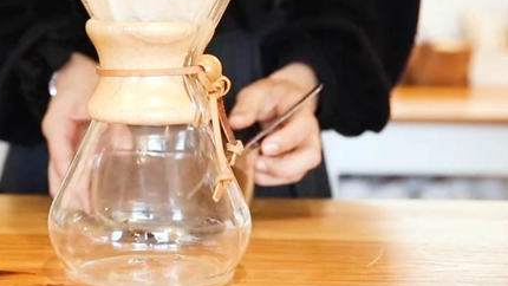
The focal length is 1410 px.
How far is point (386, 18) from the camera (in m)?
1.368
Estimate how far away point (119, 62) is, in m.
0.915
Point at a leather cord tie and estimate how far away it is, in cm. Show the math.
Pixel: (214, 104)
Edges: (176, 69), (234, 180)
Size in pixels = √((234 - 176)² + (180 - 69)²) = 125 px
Real size ≈ 8.3 cm
Depth = focal length · real size / size in pixels = 1410 · 8.3 / 125 = 93.6 cm
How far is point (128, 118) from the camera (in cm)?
91.0
